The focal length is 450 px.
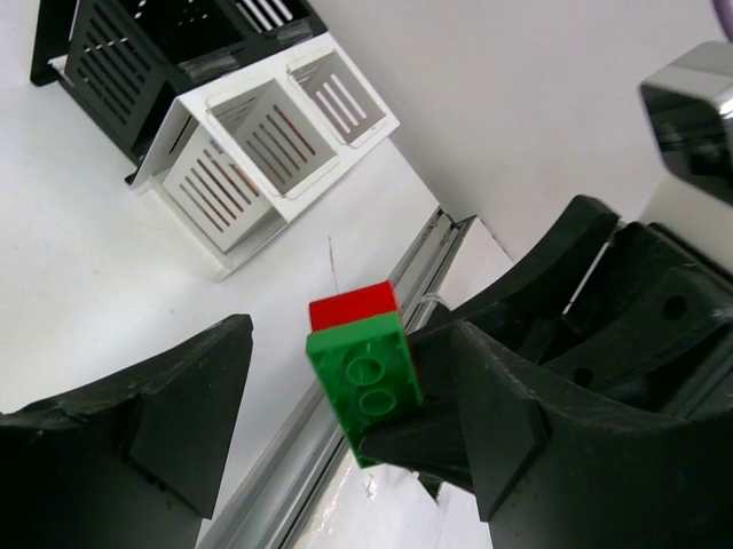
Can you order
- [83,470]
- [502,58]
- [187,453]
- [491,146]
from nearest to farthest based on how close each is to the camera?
[83,470] < [187,453] < [502,58] < [491,146]

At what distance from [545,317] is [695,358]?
66mm

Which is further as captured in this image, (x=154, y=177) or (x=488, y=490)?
(x=154, y=177)

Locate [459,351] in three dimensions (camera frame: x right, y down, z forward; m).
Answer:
(0.027, 0.021, 0.131)

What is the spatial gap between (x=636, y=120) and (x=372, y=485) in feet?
1.658

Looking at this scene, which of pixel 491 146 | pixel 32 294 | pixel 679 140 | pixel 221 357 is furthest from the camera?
pixel 491 146

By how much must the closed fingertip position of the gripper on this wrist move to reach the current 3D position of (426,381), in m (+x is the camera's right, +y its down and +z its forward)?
(0.032, 0.028, 0.046)

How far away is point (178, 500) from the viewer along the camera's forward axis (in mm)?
94

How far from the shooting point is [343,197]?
54.1cm

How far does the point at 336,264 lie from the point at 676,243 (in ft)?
1.212

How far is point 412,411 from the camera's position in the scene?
0.539 feet

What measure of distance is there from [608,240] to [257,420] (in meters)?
0.313

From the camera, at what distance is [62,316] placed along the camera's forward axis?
317mm

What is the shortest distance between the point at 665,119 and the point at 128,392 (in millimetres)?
179

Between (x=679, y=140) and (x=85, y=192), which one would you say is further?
(x=85, y=192)

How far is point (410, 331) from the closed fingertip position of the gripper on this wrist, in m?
0.397

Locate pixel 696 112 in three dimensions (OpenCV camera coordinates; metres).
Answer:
(0.100, -0.050, 0.135)

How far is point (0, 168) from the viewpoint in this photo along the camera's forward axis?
0.322 m

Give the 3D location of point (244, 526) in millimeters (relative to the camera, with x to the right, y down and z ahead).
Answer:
(-97, 197, 353)

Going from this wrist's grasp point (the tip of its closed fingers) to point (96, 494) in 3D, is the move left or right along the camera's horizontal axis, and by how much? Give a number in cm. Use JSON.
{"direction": "left", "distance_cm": 3.4}

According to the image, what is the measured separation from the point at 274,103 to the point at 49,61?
0.578ft

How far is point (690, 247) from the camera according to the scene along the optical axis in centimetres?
15.6

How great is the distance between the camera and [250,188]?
0.321 meters

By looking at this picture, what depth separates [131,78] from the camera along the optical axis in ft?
1.013

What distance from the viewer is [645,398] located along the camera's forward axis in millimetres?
136

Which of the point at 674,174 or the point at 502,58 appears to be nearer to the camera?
the point at 674,174

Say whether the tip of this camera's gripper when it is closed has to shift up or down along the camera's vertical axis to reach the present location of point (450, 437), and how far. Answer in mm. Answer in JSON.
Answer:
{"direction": "down", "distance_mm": 39}
